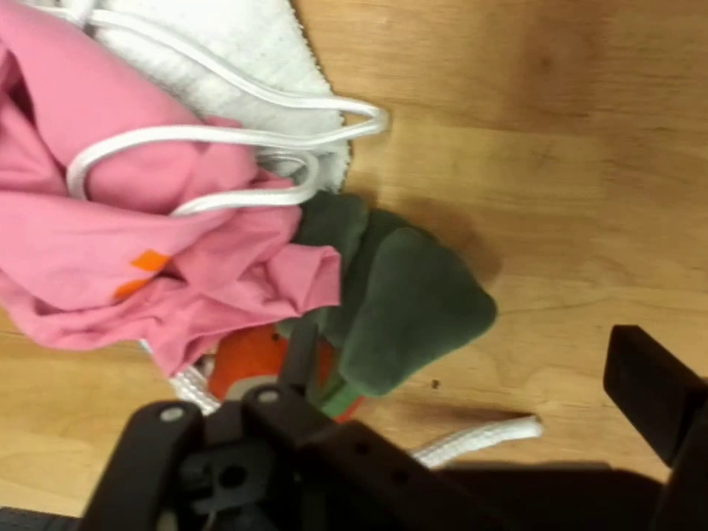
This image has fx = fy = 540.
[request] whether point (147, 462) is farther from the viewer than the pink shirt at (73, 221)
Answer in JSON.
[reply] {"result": false}
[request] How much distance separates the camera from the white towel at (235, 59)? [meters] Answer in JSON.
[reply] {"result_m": 0.261}
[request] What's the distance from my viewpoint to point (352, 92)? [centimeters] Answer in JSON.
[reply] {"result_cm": 27.8}
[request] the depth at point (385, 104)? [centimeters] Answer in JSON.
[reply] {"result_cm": 27.7}
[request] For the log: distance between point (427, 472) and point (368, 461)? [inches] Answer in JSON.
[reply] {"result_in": 0.4}
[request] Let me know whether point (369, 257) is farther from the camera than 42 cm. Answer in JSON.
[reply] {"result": false}
